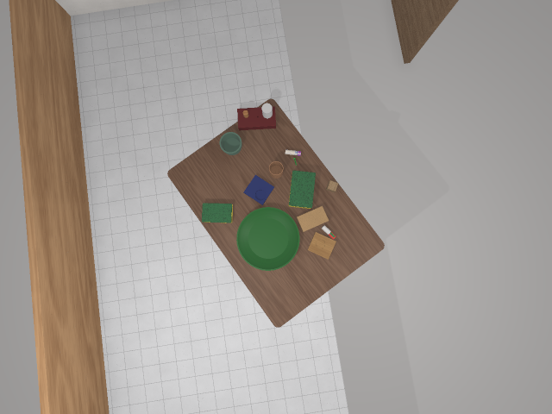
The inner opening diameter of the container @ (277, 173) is 1.6 in.
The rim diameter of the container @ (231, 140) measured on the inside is 2.4 in.
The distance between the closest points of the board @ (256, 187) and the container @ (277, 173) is 0.9 in.
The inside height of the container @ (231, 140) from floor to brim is 1.3 in.
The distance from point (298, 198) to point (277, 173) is 4.4 in.
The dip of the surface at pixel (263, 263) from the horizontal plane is 34 deg.
